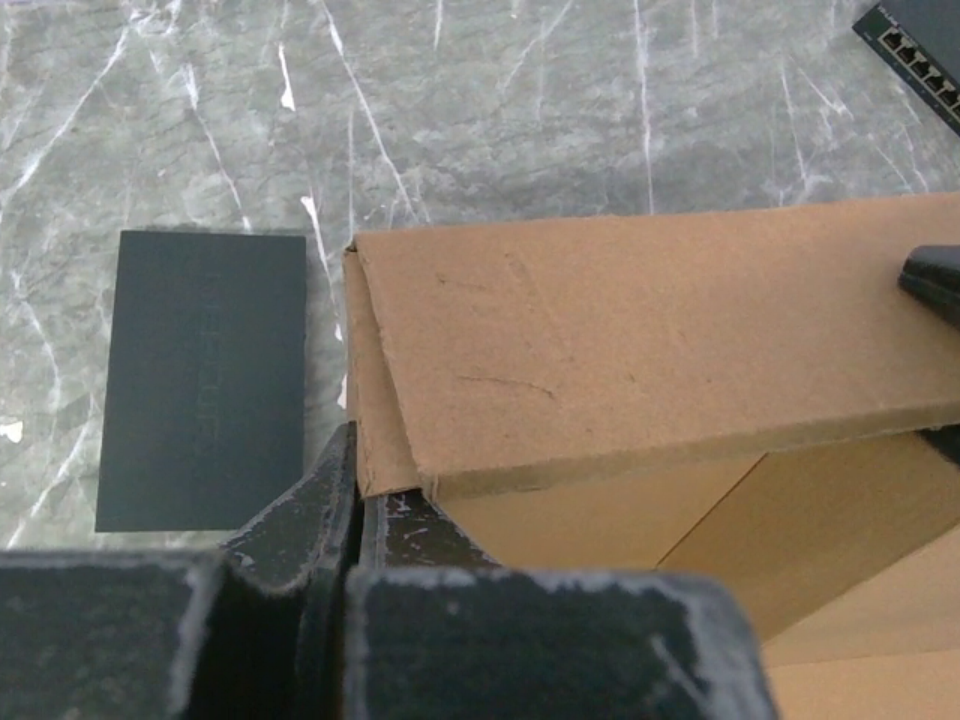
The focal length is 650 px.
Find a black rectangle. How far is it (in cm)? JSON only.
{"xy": [203, 398], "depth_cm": 33.2}
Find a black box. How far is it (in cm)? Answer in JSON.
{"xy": [954, 44], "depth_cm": 46.8}
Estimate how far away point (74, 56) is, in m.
0.40
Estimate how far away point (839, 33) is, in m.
0.49
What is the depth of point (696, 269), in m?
0.13
